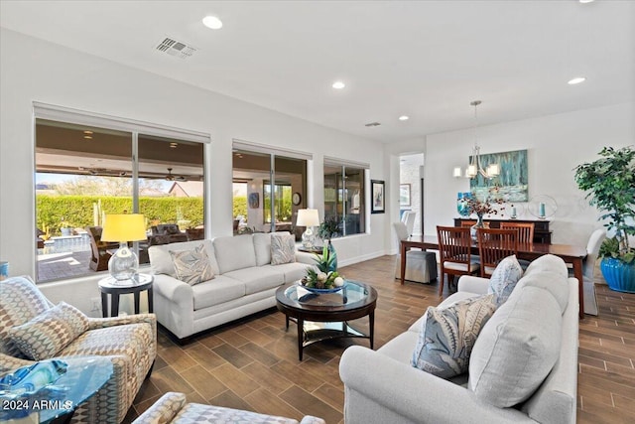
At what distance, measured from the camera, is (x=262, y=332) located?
10.2 ft

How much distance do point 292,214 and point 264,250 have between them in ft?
4.97

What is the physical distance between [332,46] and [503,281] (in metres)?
2.57

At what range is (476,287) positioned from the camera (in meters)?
2.79

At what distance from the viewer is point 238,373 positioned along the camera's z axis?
235 centimetres

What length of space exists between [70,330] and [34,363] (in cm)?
46

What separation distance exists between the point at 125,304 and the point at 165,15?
9.70 ft

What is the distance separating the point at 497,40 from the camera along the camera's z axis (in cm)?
283

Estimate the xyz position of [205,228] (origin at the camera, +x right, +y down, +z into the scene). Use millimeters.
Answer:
(-1590, 240, 4184)

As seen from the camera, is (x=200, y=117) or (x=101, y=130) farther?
(x=200, y=117)

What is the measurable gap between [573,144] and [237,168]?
5713 millimetres

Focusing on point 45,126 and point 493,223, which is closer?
point 45,126

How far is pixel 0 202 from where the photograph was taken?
2.62 metres

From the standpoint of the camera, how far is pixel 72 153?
3.17m

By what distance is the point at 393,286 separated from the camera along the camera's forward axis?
471 cm

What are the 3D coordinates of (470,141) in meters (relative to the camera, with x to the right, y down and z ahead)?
(3.19, -1.46, 6.11)

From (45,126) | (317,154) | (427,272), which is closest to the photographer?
(45,126)

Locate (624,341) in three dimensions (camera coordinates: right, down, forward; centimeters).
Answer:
(294, 123, 281)

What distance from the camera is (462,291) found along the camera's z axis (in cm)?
285

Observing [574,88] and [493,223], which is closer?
[574,88]

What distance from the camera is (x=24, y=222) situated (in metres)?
2.75

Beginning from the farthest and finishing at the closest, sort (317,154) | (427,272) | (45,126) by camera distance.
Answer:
(317,154) → (427,272) → (45,126)

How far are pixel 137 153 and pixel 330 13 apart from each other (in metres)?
2.72
